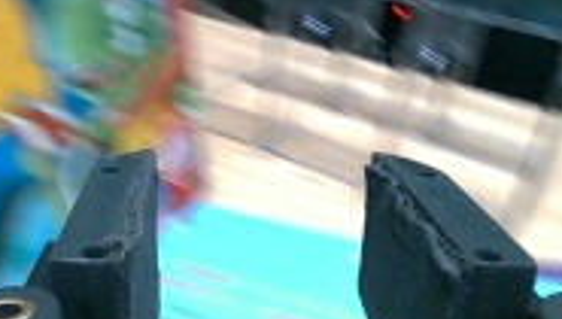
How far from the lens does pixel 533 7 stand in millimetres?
376

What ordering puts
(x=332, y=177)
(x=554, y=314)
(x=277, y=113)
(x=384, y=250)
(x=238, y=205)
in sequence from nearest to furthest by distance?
(x=554, y=314)
(x=384, y=250)
(x=238, y=205)
(x=332, y=177)
(x=277, y=113)

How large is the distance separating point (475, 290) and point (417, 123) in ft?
1.457

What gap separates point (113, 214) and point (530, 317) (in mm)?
50

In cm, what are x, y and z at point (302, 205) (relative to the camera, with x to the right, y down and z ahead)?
(1.1, 2.7, 38.9)

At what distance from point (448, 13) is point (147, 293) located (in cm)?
34.1

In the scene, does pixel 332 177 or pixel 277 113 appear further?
pixel 277 113

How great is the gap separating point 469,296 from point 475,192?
1.193 feet

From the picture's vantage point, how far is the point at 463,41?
1.436ft

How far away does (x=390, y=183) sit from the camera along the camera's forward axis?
3.85 inches

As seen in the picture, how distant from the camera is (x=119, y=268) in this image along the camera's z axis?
0.234ft

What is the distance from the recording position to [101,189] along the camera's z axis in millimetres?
88

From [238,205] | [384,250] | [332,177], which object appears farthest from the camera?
[332,177]

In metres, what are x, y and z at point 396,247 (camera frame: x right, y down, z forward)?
(0.016, 0.012, 0.094)

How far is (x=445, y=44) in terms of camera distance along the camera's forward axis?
412mm

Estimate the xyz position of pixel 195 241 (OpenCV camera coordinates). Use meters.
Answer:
(-0.039, 0.037, 0.292)

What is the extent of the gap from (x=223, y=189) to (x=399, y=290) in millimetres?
303

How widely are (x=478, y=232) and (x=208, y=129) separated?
0.387 m

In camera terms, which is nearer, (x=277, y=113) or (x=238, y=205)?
(x=238, y=205)

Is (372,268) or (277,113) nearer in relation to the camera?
(372,268)

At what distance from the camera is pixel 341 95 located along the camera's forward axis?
1.776 ft

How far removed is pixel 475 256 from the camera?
0.249ft

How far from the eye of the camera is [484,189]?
43.0 cm
